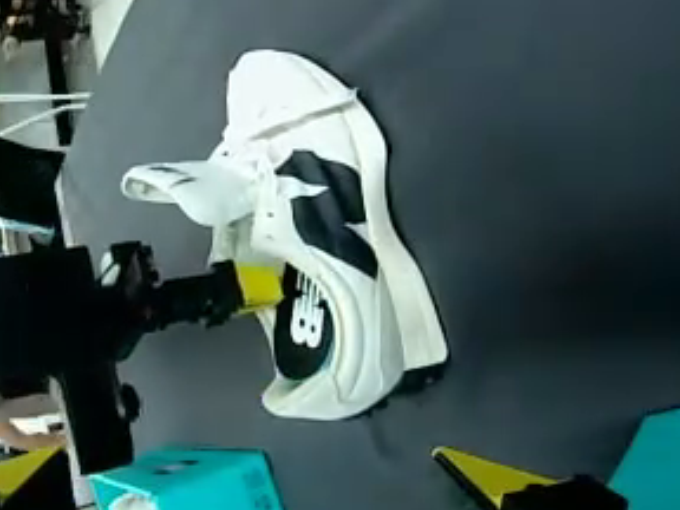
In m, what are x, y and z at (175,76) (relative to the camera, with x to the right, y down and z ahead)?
(-0.194, -0.222, 0.561)

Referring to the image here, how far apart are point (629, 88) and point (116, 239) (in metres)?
0.773

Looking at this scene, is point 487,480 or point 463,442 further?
point 463,442

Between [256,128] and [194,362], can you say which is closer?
[256,128]

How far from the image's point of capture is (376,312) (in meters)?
0.319

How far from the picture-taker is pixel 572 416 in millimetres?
273

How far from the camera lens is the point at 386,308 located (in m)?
0.327

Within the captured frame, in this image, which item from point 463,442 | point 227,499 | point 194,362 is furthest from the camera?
point 194,362

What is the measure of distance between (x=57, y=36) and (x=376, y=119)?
3.530 meters

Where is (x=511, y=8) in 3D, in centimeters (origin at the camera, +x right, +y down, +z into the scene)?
(11.0, -14.8, 26.6)

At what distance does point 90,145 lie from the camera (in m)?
0.832

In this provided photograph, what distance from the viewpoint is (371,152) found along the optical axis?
0.346 meters

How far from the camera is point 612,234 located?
0.812 feet

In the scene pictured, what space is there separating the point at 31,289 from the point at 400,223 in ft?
0.806

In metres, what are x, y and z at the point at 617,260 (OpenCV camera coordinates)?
(0.156, 0.002, 0.247)

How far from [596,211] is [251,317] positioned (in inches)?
14.25

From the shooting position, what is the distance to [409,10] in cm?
31.8

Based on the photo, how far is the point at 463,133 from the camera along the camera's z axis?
30.8cm

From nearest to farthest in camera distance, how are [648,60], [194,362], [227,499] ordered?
[648,60] → [227,499] → [194,362]

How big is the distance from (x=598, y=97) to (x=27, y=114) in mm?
3724

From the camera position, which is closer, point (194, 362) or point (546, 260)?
point (546, 260)

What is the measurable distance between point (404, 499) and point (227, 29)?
18.76 inches

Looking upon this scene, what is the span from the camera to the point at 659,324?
23.1cm
